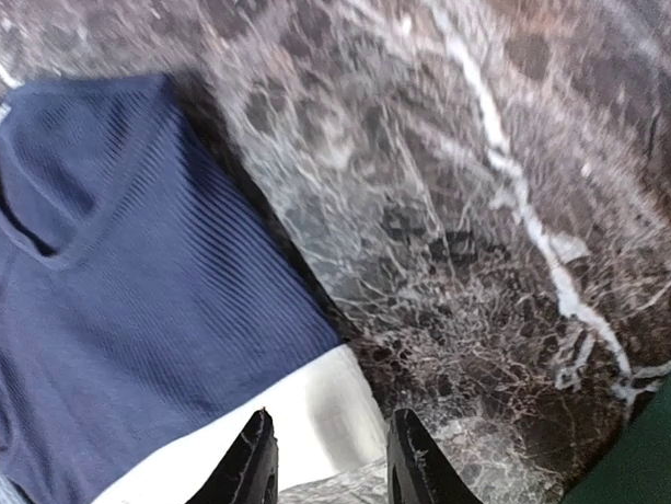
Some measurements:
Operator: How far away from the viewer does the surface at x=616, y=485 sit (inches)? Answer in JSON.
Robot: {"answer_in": 3.2}
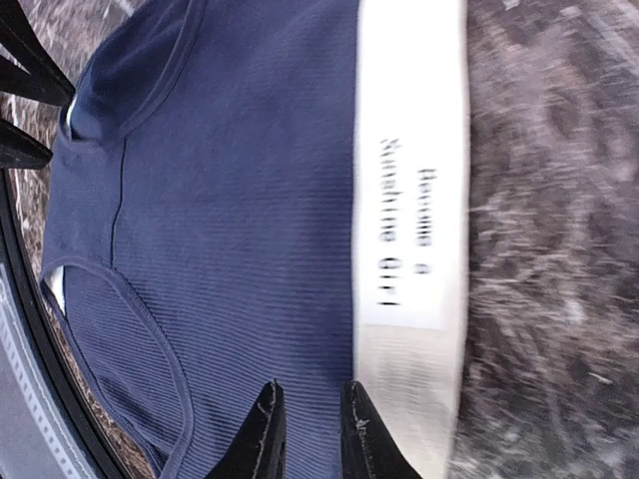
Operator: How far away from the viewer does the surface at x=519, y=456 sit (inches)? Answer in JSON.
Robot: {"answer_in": 3.7}
